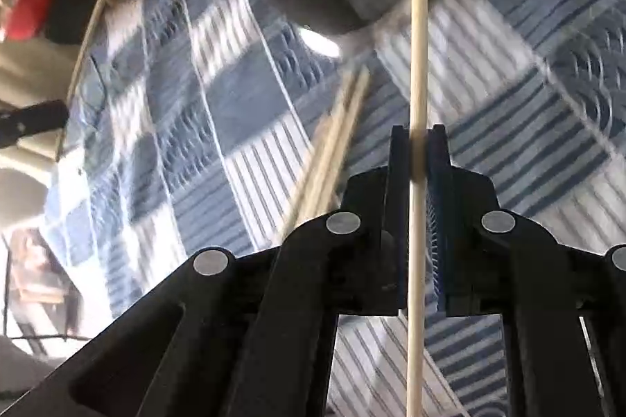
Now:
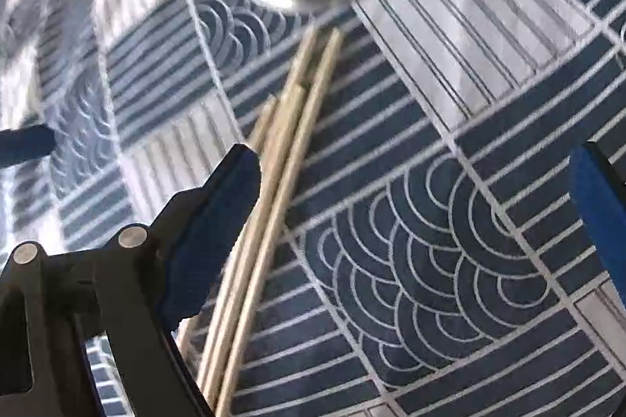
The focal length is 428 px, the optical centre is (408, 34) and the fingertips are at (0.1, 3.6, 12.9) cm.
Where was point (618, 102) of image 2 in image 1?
[545, 112]
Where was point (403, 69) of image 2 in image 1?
[407, 92]
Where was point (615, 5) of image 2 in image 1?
[548, 42]
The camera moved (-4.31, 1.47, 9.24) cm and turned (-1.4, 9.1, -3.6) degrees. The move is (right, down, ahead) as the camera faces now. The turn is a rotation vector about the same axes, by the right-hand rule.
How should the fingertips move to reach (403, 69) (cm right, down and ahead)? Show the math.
In image 1: (407, 92)
Lens distortion: small
With the camera's turn undone = (407, 92) rotated by (1.4, -9.1, 3.6) degrees = (335, 80)
Shift in x = 335 - 403 = -68 px
Pixels from centre = 335 - 408 = -73 px
Depth = (focal length · move right - pixels from centre · move ahead) / shift = (428 · (-4.31) - (-73) · 9.24) / (-68) = (-1844.68 - (-674.52)) / (-68) = -1170.16 / (-68) = 17.2 cm
Right of the camera = (x - centre x) · depth / focal length = (403 - 408) · 17.2 / 428 = -0.2 cm
Down from the camera = (y - centre y) · depth / focal length = (69 - 34) · 17.2 / 428 = 1.4 cm
Offset = (right, down, depth) - fingertips = (-0.2, 1.4, 17.2) - (0.1, 3.6, 12.9) = (-0.3, -2.2, 4.3) cm
Between the fingers? no
